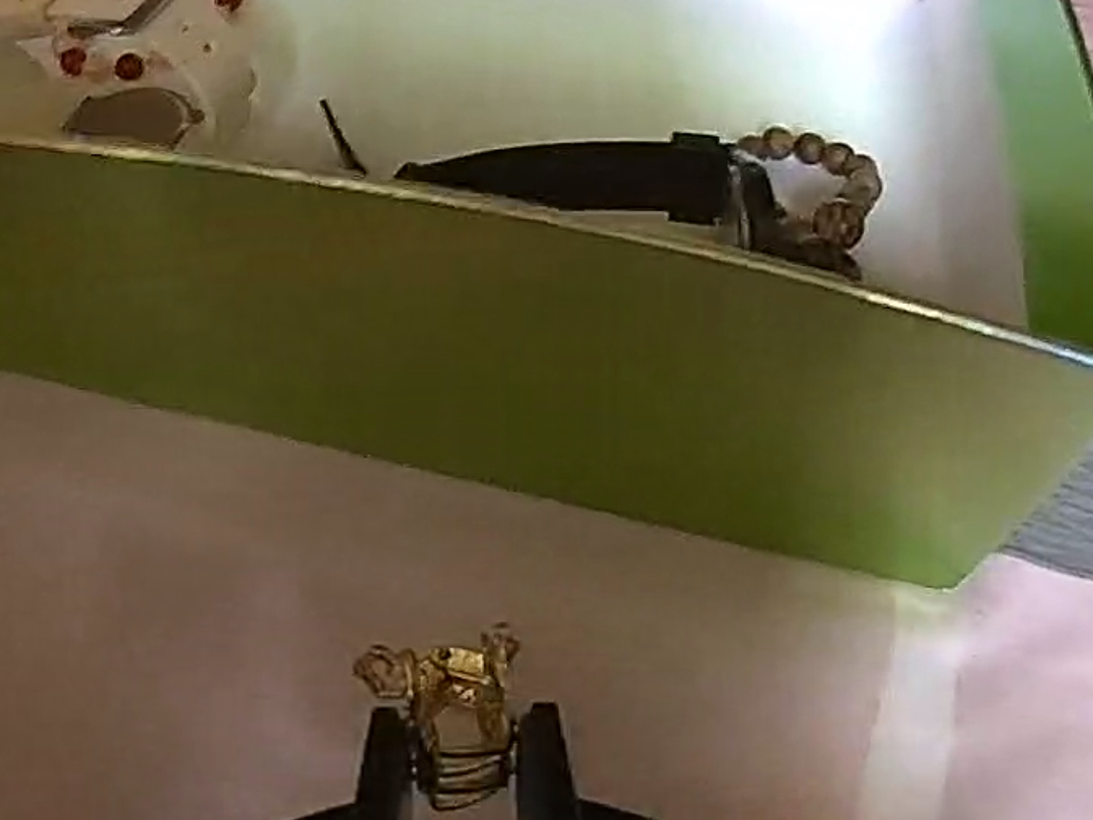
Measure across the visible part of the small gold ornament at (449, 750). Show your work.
True span ~ 2.1 cm
Edges: (434, 647), (458, 809)
Span in the image = sqrt((458 - 434)**2 + (809 - 647)**2) = 164 px
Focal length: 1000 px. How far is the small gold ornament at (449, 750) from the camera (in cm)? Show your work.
Distance from the camera = focal length * true span / span in the image = 1000 * 2.1 / 164 = 12.8 cm
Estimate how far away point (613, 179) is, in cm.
19.7
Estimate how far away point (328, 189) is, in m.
0.121
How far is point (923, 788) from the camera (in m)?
0.154
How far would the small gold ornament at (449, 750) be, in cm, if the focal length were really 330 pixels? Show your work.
Distance from the camera = focal length * true span / span in the image = 330 * 2.1 / 164 = 4.2 cm
